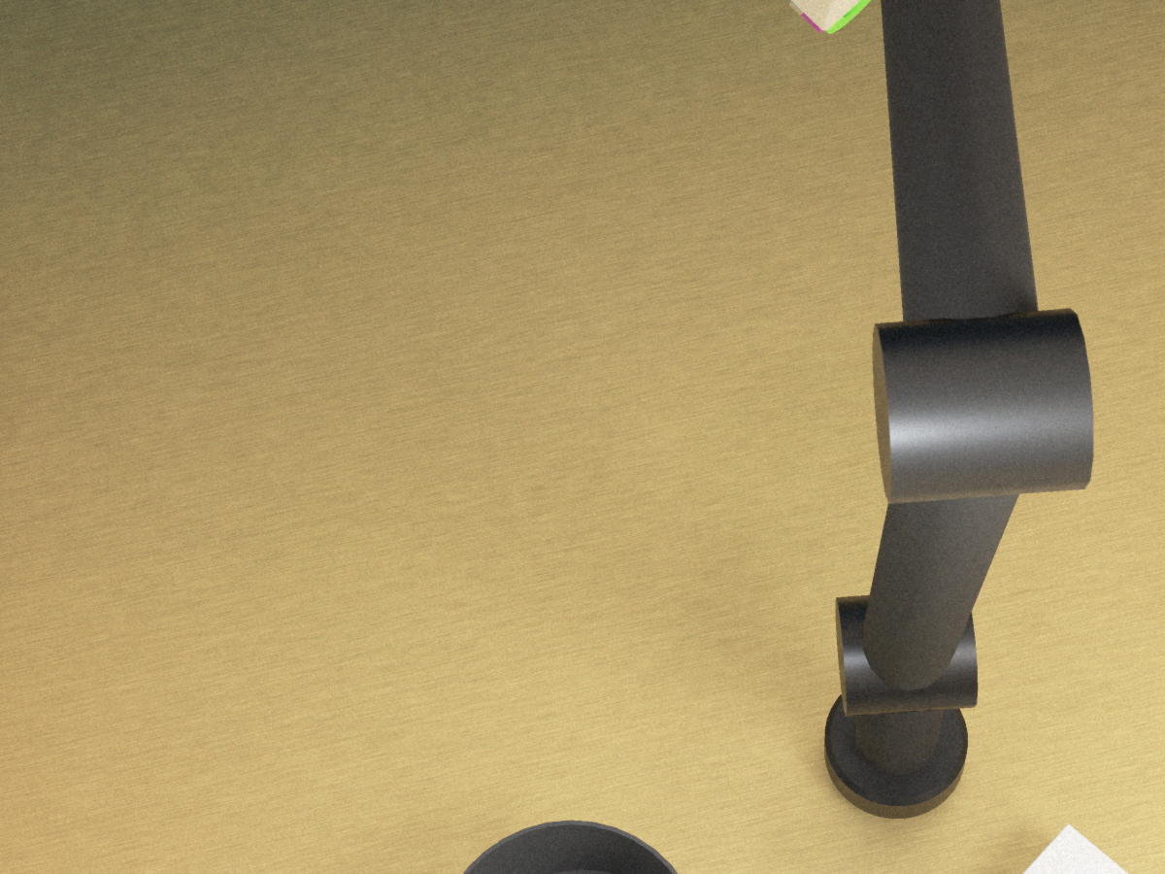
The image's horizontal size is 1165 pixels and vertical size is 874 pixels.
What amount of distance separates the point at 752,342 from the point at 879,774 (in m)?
0.363

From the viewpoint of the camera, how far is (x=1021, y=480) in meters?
0.930

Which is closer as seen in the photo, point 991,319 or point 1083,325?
point 991,319

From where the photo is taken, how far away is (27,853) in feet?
5.327

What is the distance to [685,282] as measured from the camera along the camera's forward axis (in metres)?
1.789

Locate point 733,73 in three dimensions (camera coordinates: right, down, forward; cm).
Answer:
(12.1, -29.1, 187.3)

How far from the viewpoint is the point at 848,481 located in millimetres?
1701

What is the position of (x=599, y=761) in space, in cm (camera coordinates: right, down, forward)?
(1.2, 22.4, 162.0)

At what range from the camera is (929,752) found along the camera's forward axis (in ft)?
5.072

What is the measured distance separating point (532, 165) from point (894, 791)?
59.1 cm

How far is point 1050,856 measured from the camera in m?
1.513

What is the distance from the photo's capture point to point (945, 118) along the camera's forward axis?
1.026 meters

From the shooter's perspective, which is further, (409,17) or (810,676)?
(409,17)

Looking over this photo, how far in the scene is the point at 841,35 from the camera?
1.881 metres

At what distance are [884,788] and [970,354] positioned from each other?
0.693m

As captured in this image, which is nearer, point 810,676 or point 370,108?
point 810,676

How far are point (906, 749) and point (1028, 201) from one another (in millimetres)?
493

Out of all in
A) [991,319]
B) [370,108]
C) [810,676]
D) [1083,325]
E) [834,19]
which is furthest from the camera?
[370,108]

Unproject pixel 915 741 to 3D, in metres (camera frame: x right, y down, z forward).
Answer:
(0.214, 0.196, 1.507)

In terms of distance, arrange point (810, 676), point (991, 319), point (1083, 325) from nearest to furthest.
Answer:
point (991, 319) < point (810, 676) < point (1083, 325)

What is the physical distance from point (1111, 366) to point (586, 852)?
536 millimetres

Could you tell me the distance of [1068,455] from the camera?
3.015 ft

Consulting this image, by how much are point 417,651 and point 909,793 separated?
36.3 centimetres
